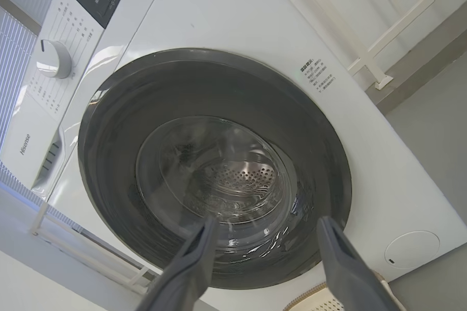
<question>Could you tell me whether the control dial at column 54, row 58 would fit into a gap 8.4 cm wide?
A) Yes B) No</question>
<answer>A</answer>
